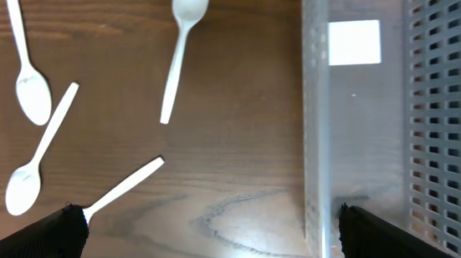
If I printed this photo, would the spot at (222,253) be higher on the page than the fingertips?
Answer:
no
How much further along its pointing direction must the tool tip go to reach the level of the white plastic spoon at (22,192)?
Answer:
17.0 cm
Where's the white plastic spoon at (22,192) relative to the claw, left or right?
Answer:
left
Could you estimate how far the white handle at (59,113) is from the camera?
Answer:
30.4 cm
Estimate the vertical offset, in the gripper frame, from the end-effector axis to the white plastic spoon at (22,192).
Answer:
13.2 cm down
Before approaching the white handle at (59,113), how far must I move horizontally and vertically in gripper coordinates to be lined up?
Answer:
16.8 cm left / 4.9 cm down
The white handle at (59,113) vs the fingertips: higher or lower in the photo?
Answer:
higher
